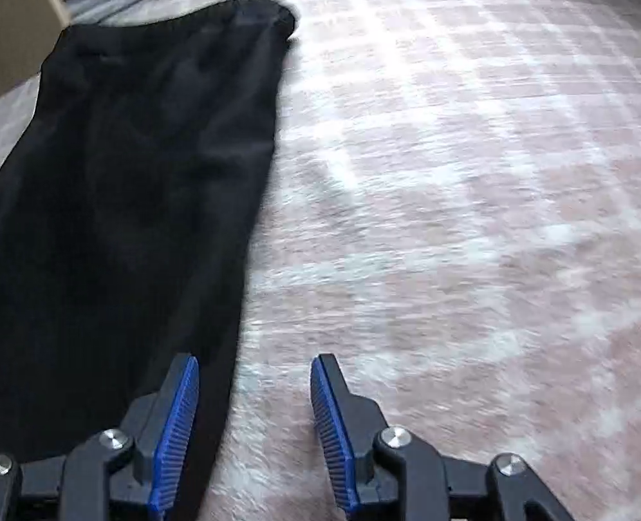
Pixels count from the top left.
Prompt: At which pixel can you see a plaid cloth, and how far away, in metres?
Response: <477, 192>, 0.18 m

